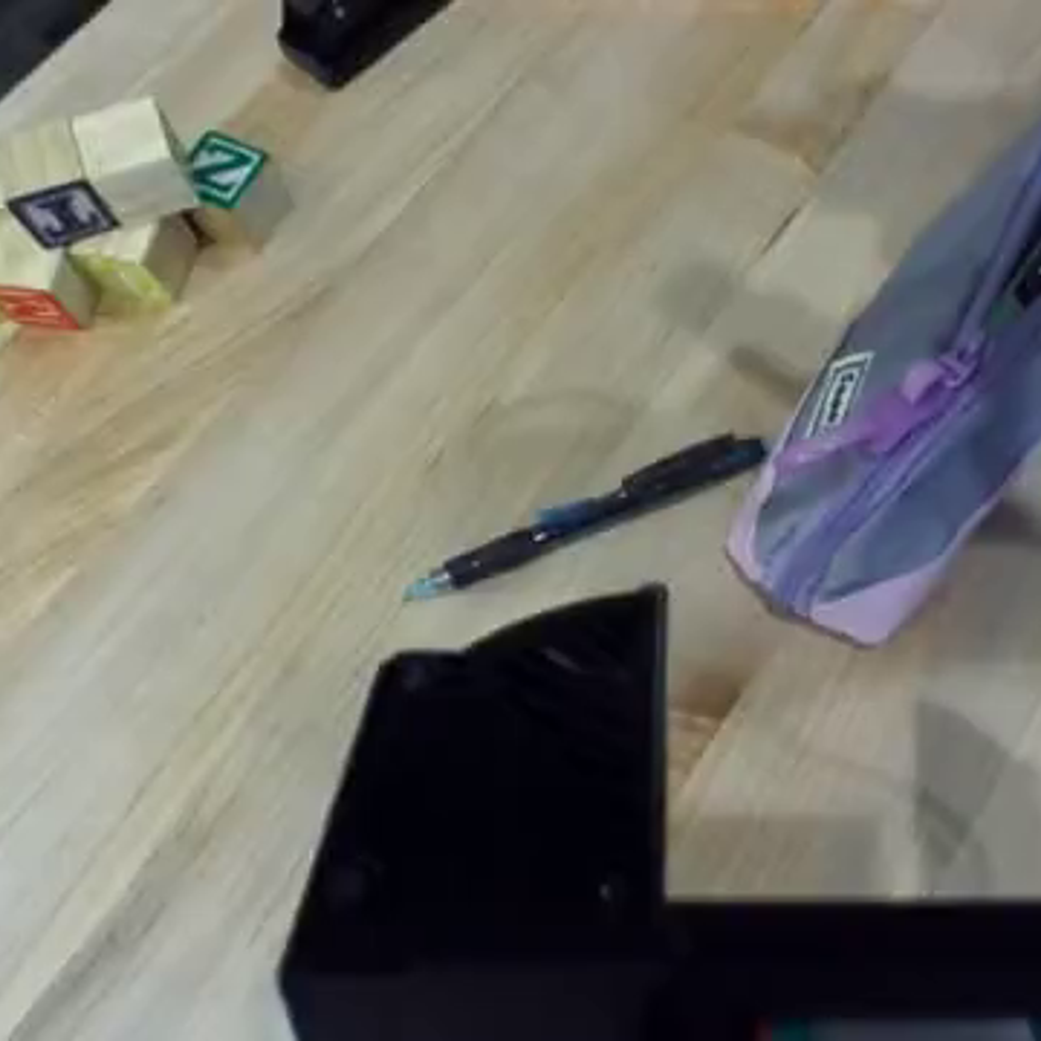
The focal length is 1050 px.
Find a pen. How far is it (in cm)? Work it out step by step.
Pixel: (721, 458)
Opposite edges: (405, 590), (759, 441)
Apparent span = √((759 - 405)² + (590 - 441)²) = 384 px
True span ≈ 14.4 cm
Depth = focal length × true span / apparent span = 1050 × 14.4 / 384 = 39.4 cm
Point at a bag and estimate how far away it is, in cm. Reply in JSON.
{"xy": [964, 365], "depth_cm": 30.9}
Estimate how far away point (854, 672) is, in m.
0.382
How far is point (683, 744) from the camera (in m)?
0.371
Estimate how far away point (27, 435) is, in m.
0.404
